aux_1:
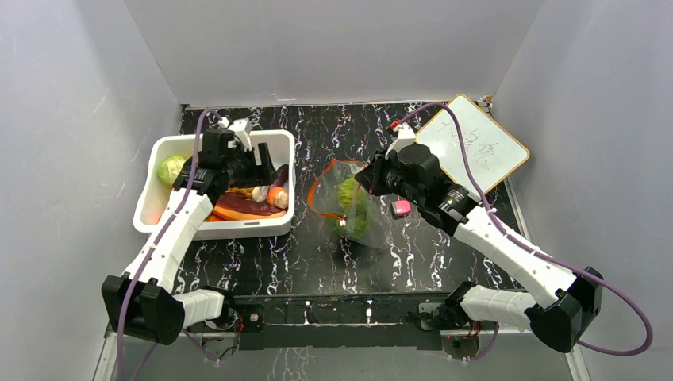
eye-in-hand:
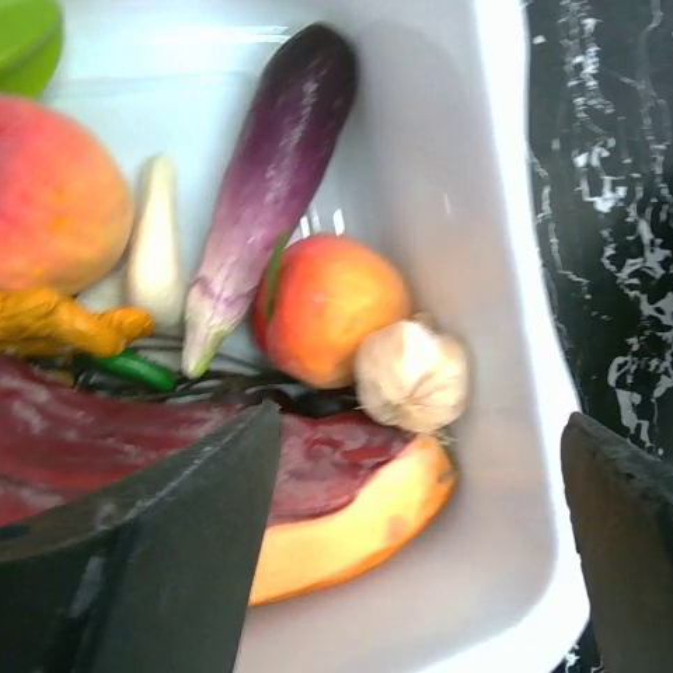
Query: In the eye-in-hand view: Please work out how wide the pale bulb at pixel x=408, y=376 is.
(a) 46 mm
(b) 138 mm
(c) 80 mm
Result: a
